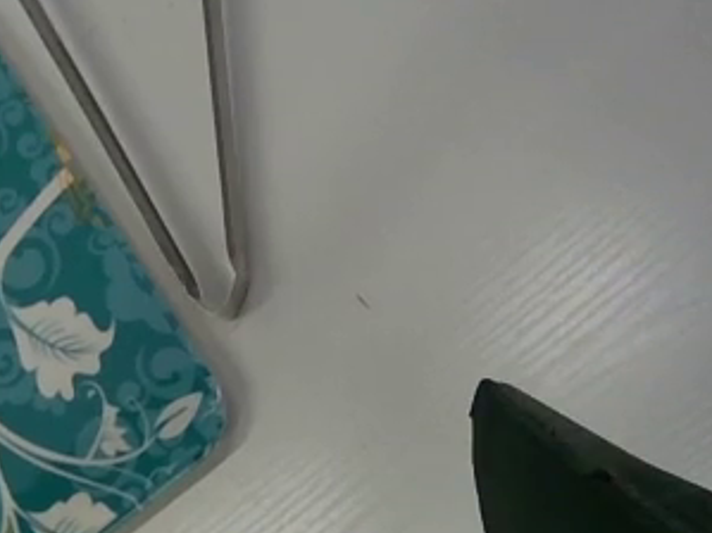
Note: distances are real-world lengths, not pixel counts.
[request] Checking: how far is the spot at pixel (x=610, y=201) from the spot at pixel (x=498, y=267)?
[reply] roughly 0.05 m
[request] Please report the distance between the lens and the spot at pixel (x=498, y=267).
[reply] roughly 0.36 m
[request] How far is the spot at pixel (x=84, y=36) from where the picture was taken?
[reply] roughly 0.43 m
